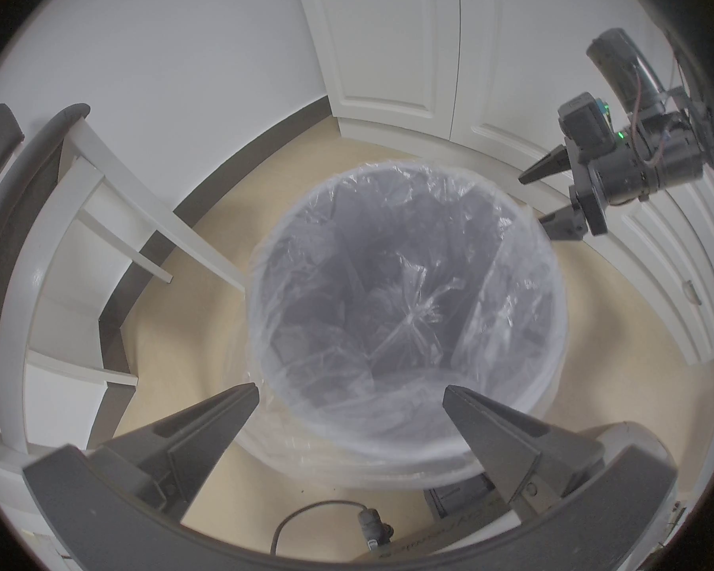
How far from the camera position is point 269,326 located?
0.420 feet

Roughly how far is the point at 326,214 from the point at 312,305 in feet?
0.272

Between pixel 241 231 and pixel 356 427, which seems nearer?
pixel 356 427

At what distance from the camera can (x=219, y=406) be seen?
0.061 metres

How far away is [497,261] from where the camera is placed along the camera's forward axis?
155 millimetres

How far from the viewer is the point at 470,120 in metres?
0.349

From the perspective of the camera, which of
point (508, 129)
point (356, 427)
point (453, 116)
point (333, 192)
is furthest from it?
point (453, 116)

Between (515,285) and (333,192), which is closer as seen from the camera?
(515,285)

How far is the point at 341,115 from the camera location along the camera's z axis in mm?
548

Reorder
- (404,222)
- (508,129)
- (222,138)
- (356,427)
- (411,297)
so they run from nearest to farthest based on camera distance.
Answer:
(356,427)
(404,222)
(411,297)
(508,129)
(222,138)

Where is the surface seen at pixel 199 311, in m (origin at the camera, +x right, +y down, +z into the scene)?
(-0.391, 0.063, 0.425)

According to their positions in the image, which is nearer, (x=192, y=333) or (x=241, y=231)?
(x=192, y=333)

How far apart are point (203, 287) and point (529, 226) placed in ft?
2.065

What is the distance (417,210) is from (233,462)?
1.705 ft

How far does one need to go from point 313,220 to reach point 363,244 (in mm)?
65

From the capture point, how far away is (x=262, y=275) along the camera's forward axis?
144 millimetres

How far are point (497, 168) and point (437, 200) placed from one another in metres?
0.409

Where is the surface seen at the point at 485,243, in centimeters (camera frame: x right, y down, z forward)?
(11.9, -3.9, 17.1)

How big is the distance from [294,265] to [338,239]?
54 millimetres

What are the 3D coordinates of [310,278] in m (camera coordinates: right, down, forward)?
(-0.041, -0.006, 0.177)

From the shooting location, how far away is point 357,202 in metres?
0.189

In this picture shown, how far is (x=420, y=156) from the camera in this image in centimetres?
54.2

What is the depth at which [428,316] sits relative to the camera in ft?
0.849
